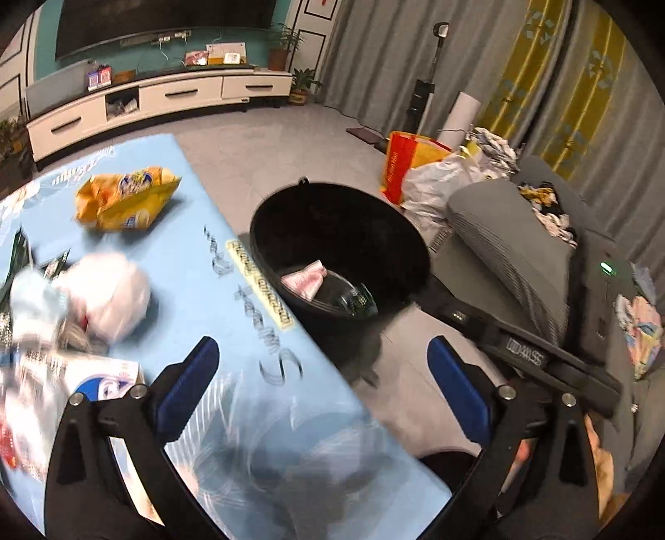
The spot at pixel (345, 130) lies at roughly 183 centimetres from the camera.
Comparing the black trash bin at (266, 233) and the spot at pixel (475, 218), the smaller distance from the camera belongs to the black trash bin at (266, 233).
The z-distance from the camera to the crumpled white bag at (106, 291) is 13 centimetres.
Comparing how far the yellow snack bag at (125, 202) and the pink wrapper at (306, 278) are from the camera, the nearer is the yellow snack bag.
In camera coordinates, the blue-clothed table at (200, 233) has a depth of 25 centimetres.
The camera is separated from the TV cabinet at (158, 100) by 114 centimetres.
